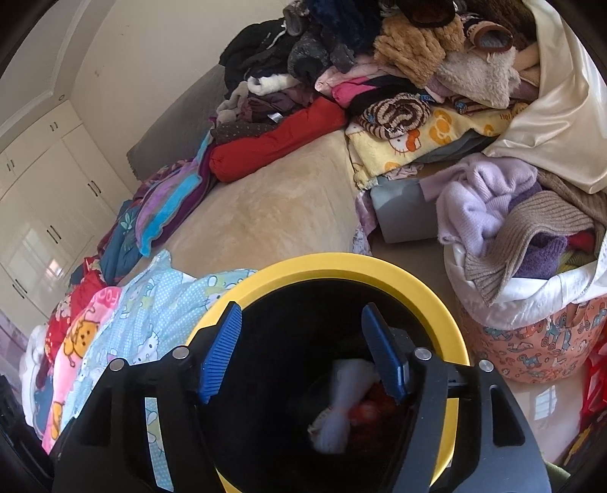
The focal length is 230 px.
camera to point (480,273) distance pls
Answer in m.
around 0.27 m
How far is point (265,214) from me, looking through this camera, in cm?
around 47 cm
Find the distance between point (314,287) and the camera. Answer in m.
around 0.25 m
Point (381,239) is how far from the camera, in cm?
around 81 cm
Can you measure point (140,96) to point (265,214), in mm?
around 2181 mm
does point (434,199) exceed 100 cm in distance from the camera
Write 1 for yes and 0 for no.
0
